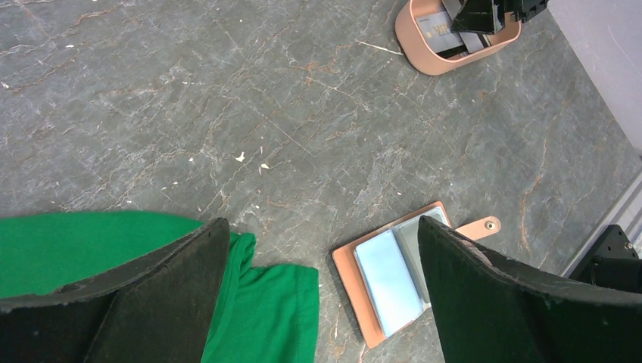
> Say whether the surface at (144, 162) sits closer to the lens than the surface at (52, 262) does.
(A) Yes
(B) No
B
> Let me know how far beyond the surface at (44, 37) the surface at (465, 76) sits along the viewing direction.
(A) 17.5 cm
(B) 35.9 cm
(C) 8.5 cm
A
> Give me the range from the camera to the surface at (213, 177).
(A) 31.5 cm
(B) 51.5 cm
A
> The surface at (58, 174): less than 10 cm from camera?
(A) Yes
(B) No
B
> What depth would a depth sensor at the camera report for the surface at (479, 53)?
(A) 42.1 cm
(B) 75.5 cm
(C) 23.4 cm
A
